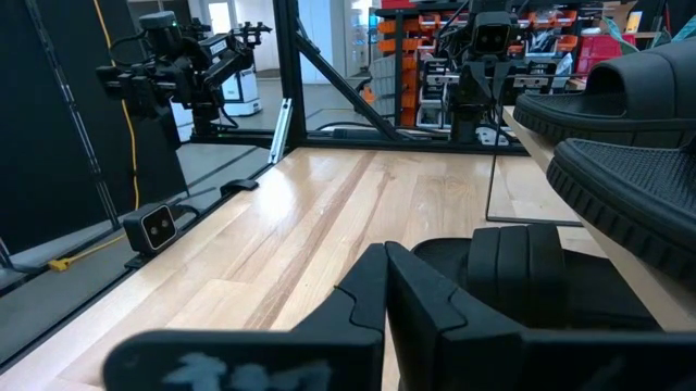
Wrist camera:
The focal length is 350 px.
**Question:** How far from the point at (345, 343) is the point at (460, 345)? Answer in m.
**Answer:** 0.025 m

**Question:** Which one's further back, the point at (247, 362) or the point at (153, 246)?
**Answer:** the point at (153, 246)

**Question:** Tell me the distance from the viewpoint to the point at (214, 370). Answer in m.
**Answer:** 0.034 m

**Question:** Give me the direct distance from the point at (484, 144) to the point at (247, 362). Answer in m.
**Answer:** 0.780 m

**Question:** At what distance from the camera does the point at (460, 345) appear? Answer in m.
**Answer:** 0.051 m

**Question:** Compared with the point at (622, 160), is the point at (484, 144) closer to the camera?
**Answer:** no

